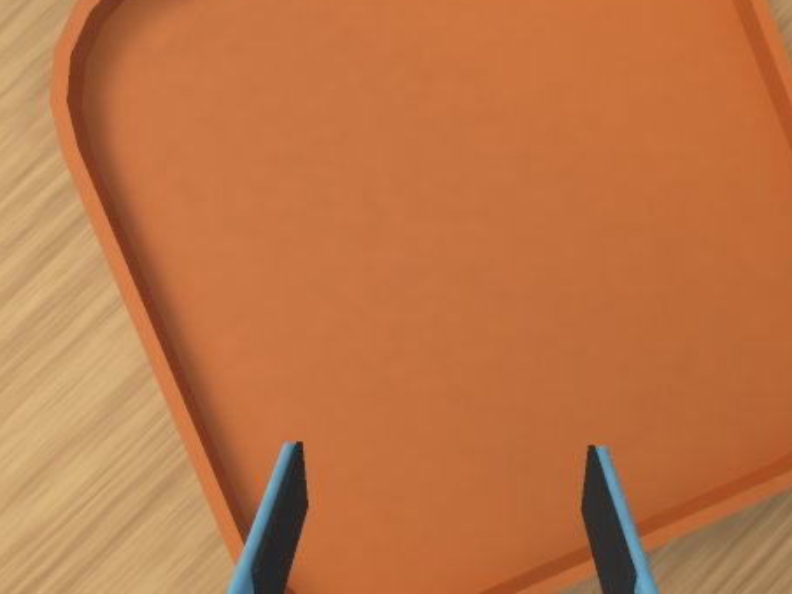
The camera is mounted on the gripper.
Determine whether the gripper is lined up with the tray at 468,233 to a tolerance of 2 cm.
No
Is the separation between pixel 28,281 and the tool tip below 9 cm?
No
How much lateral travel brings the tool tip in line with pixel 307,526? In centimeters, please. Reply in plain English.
Measured sideways from the fingers, the position of pixel 307,526 is 5.2 cm to the left.
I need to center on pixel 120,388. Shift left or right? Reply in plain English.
To center on pixel 120,388, the arm must translate left.
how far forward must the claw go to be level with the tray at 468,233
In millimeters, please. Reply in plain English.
To be level with the tray at 468,233, the gripper must still advance 98 mm.
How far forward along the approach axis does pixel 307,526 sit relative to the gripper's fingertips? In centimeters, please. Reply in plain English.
Pixel 307,526 lies ahead of the gripper tips, along the gripper axis, by 5.4 cm.
